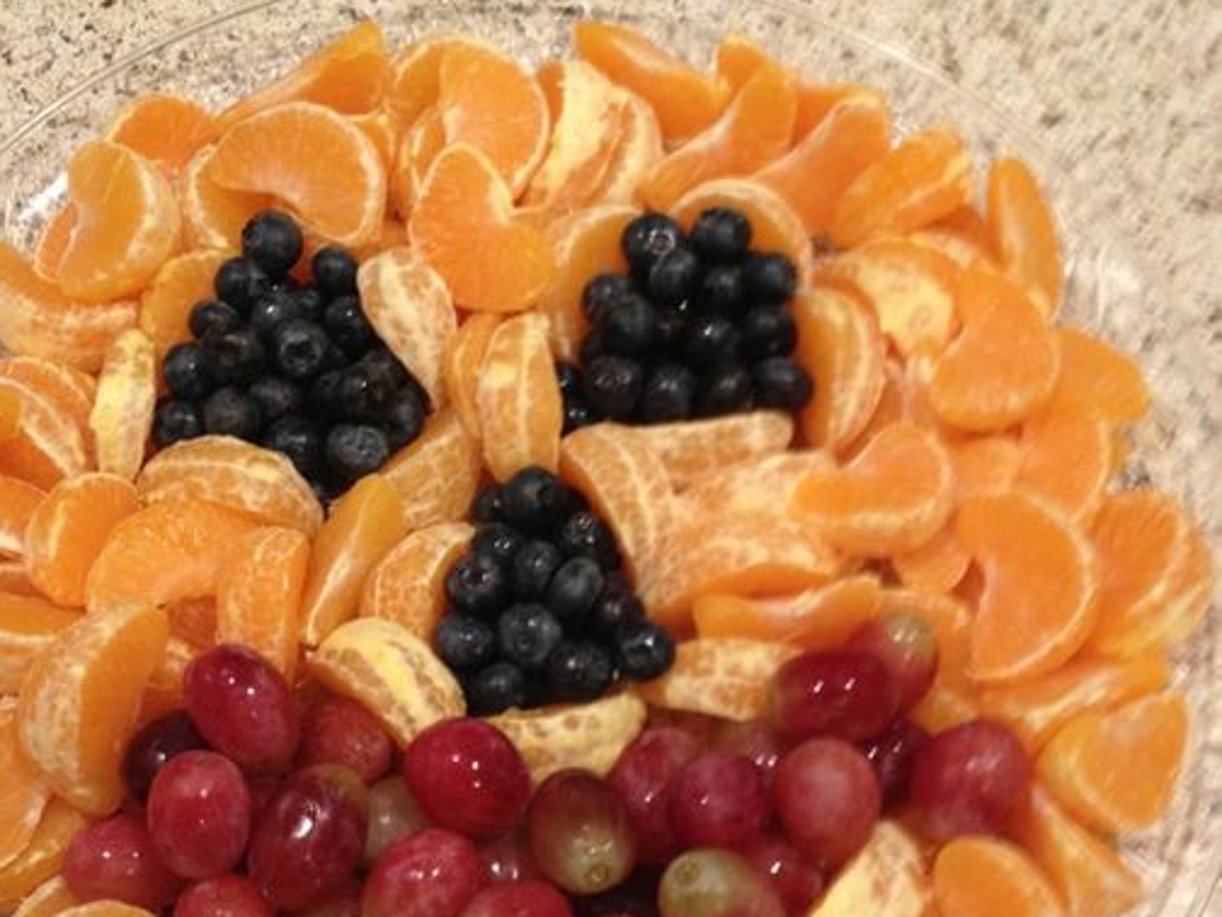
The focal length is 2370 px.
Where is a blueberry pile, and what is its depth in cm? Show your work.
Position in the image: (289, 365)
Edges: (217, 272), (386, 459)
Span in pixels = √((386 − 217)² + (459 − 272)²) = 252 px
Real span ≈ 5.2 cm
Depth = focal length × real span / span in pixels = 2370 × 5.2 / 252 = 48.9 cm
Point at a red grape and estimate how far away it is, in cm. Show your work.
Position in the image: (309, 838)
Edges: (277, 908), (340, 770)
Span in pixels = √((340 − 277)² + (908 − 770)²) = 152 px
Real span ≈ 2.7 cm
Depth = focal length × real span / span in pixels = 2370 × 2.7 / 152 = 42.1 cm
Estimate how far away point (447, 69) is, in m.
0.501
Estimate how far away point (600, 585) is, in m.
0.454
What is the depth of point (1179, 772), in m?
0.440
